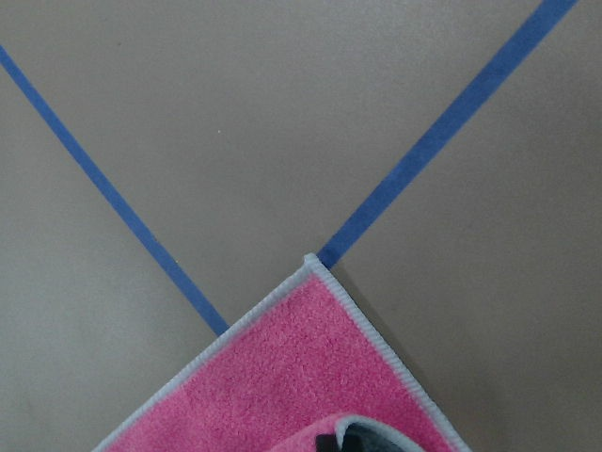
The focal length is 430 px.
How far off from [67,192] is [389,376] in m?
0.242

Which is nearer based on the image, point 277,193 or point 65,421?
point 277,193

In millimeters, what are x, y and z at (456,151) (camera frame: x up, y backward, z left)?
(32, -188, -67)

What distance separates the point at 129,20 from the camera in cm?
26.8

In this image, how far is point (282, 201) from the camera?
22.5 centimetres

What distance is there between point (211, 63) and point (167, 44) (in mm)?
35

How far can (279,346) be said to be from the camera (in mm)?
226

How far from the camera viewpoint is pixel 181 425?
257 mm

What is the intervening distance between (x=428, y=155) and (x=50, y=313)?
27.9cm

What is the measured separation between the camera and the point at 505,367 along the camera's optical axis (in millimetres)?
183

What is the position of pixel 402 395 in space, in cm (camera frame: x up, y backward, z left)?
(-7.8, -19.9, -4.6)

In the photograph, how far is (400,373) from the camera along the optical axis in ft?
0.652

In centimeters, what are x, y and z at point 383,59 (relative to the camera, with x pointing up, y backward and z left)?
(7.6, -20.1, -3.8)

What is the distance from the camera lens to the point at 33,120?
0.311 m

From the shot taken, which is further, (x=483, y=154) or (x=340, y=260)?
(x=340, y=260)

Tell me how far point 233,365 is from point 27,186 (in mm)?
208

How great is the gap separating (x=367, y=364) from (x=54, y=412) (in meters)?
0.243

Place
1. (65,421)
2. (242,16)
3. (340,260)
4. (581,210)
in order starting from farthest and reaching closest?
(65,421) > (242,16) > (340,260) > (581,210)

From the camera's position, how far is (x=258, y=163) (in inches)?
9.09

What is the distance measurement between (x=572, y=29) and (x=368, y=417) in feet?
0.614

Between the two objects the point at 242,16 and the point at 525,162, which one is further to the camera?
the point at 242,16

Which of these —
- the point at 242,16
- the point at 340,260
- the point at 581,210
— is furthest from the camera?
the point at 242,16

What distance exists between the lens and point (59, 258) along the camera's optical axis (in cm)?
30.3
